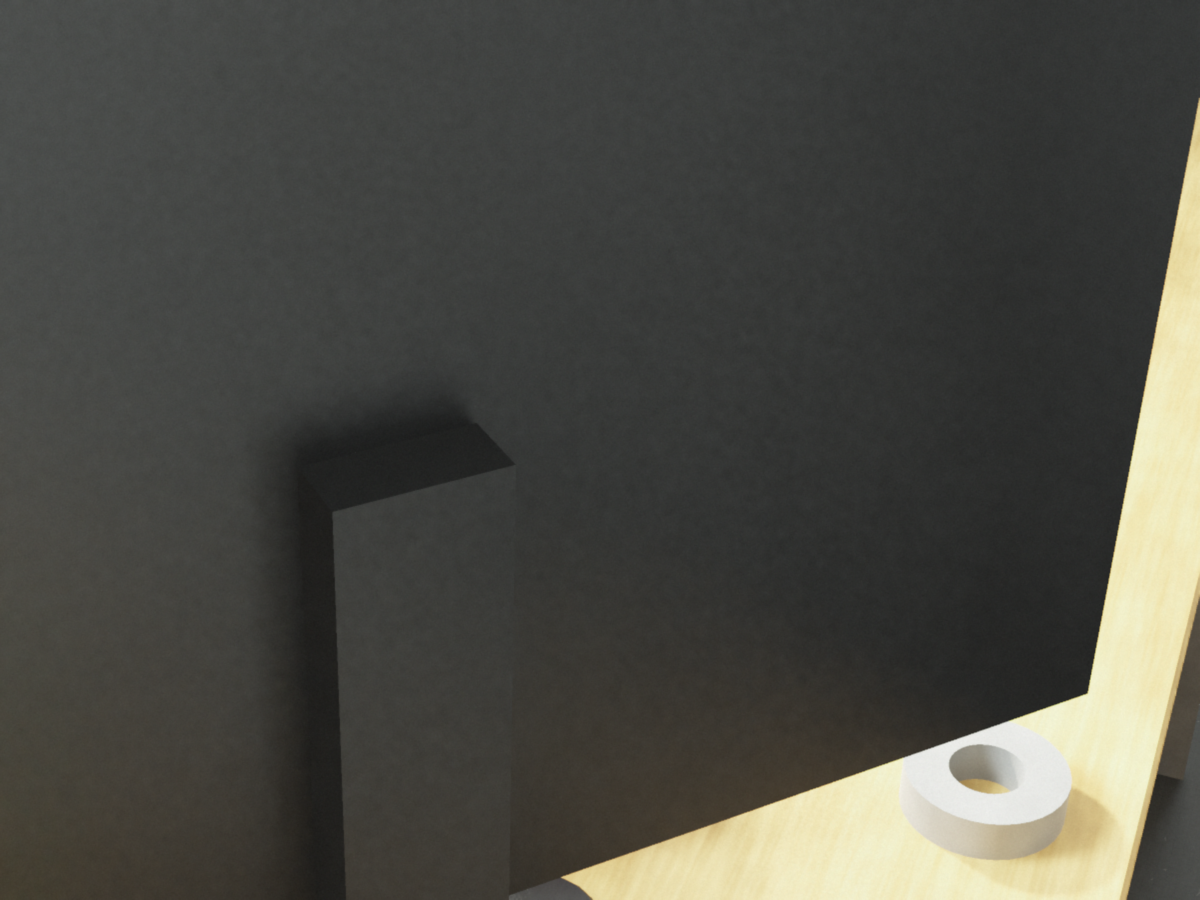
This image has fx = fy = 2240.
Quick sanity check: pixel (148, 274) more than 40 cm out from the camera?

Yes.

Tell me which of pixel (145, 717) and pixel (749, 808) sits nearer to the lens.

Pixel (145, 717).

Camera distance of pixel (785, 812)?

92.5 cm.

